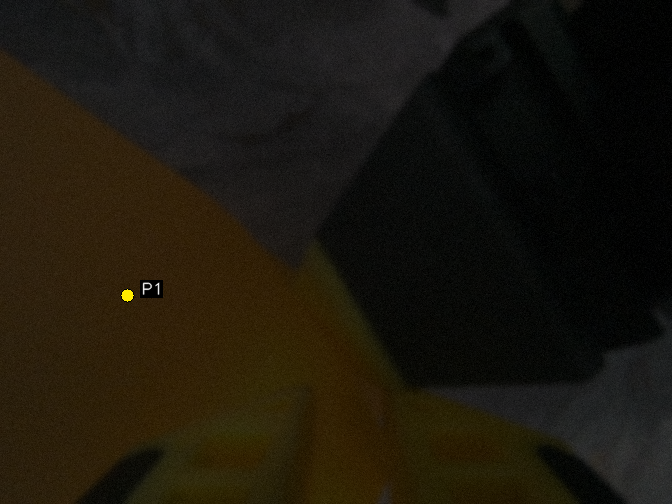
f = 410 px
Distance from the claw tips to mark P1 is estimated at 7 centimeters.
